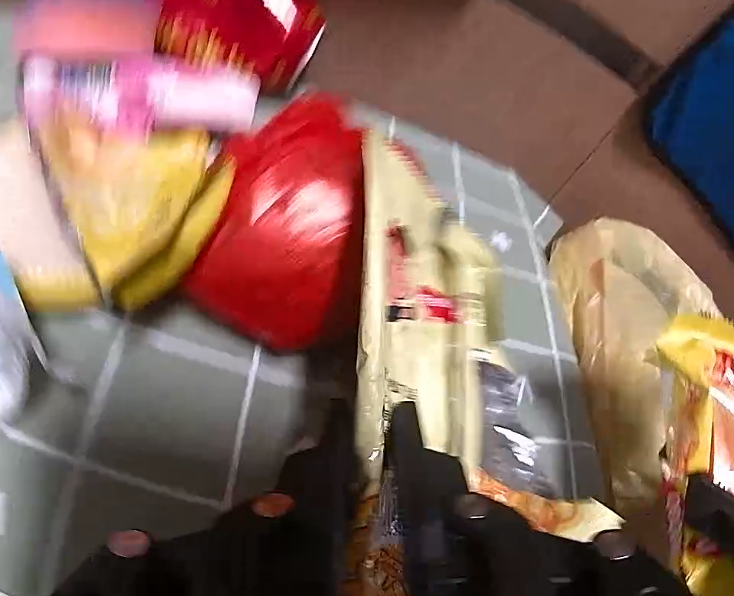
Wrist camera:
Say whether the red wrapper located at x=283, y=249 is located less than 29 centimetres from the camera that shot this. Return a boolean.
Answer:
true
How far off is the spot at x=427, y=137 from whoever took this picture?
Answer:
roughly 31.0 centimetres
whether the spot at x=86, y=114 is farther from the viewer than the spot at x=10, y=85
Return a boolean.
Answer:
false
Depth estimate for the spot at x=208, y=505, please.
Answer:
roughly 12.7 centimetres
